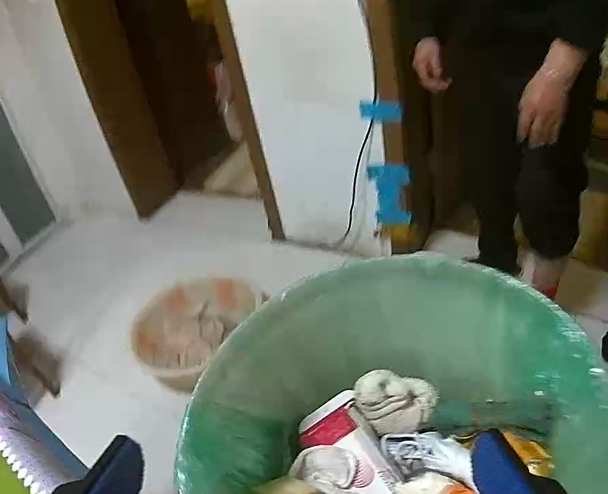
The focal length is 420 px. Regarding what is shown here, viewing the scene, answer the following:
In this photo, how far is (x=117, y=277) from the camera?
170.2cm

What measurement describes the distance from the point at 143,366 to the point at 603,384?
1.145m

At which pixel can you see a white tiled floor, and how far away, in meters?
[114,278], 1.706 meters

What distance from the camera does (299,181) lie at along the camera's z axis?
1.448 m

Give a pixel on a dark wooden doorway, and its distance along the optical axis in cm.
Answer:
[148, 75], 197.4 cm

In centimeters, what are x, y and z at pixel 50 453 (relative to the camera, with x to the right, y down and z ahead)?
(-17.2, 12.9, 21.8)

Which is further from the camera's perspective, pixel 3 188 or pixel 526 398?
pixel 3 188

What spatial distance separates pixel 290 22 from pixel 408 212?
26.71 inches

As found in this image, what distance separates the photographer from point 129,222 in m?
2.104

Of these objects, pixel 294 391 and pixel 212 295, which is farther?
pixel 212 295

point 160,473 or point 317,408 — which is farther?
point 160,473

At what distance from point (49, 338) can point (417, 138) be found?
1.561 m

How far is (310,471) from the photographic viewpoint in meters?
0.288

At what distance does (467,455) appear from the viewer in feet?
0.780

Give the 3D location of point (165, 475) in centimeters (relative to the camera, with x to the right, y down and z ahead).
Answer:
(-36.6, 57.7, 92.9)

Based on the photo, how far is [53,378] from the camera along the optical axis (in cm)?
127.7

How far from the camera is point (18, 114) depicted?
1874 mm

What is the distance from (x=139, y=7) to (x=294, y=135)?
4.223 ft

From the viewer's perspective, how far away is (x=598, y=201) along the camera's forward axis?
5.125 ft
